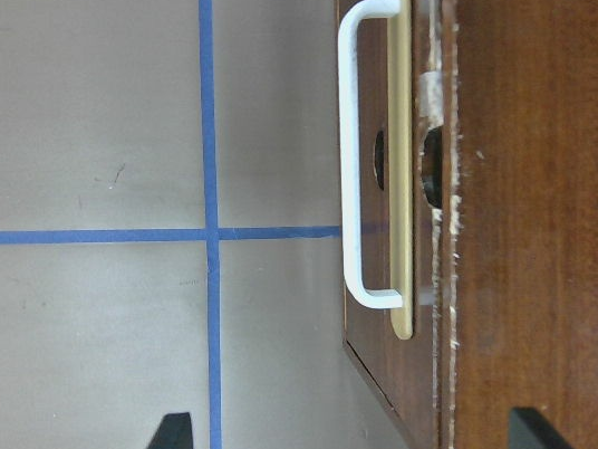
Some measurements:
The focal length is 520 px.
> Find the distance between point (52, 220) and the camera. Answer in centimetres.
40.7 cm.
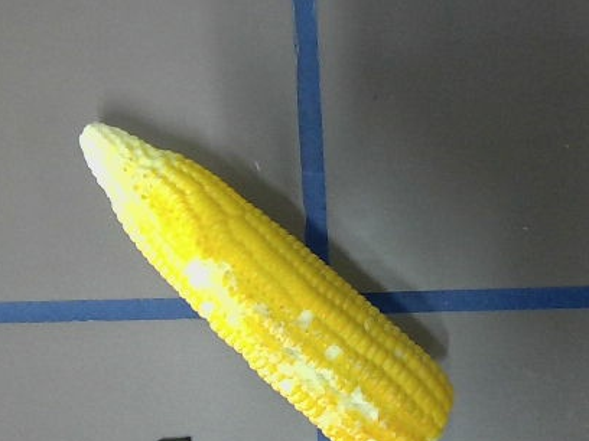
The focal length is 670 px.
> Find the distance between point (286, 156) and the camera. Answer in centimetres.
29.2 cm.
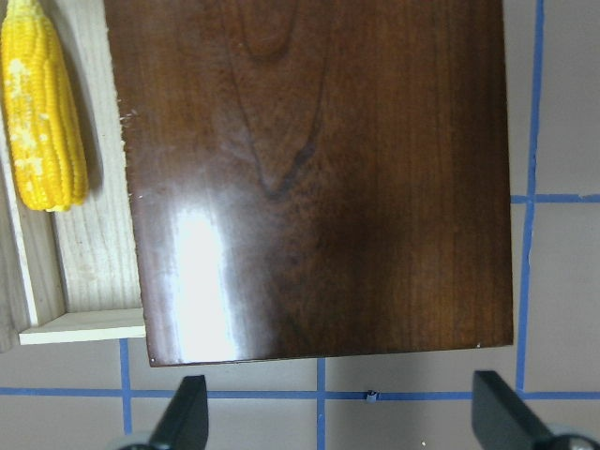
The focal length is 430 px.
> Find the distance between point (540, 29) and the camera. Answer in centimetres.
47.9 cm.
